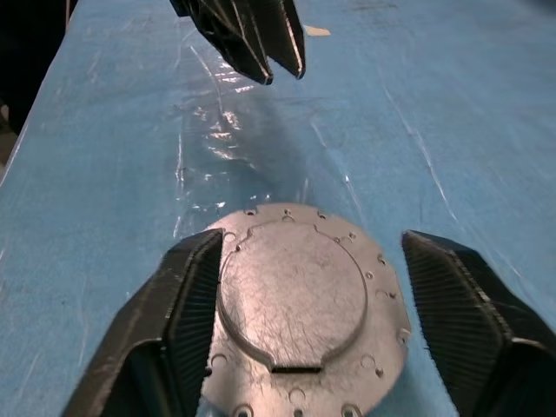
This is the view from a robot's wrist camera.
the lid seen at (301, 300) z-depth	0.119 m.
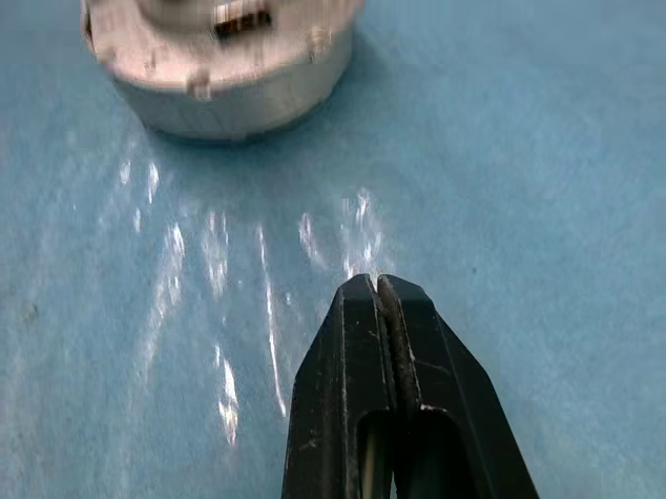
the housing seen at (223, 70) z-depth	0.127 m.
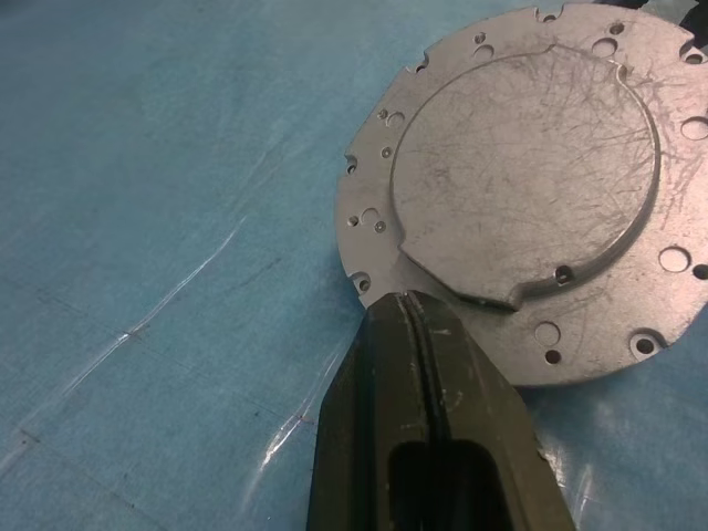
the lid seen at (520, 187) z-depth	0.100 m.
